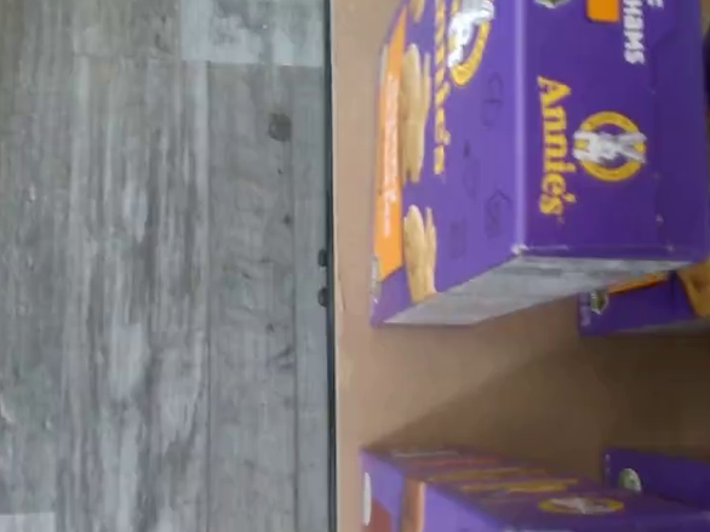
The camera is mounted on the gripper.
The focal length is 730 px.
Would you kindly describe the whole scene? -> Several purple Annie's boxes with orange and yellow details are on a tan surface on the right side of the view. On the left is a grey wood-look plank surface, with a dark edge separating it from the tan area.
please estimate depth for the tan board @ (354, 369)
Report lengths in cm. -> 34.7 cm.
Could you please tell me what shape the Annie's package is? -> A rectangular box
Need to know the nearer one: pixel (473, 10) or the spot @ (547, 149). -> The spot @ (547, 149).
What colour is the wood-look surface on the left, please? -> The wood-look surface is a weathered grey.
